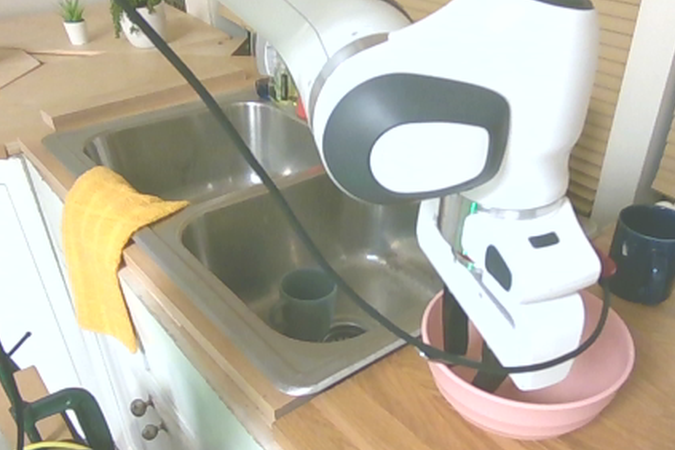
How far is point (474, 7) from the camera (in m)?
0.349
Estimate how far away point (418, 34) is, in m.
0.354
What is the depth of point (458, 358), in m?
0.600
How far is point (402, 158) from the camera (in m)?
0.356
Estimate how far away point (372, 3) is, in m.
0.422
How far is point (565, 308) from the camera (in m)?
0.415
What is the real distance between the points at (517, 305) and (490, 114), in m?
0.129
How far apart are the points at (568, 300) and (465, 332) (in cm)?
17.1
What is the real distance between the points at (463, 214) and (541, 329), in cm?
9.3
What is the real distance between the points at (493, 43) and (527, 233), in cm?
12.6
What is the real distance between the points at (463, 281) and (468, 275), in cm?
1.2
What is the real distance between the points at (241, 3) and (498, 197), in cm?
20.6
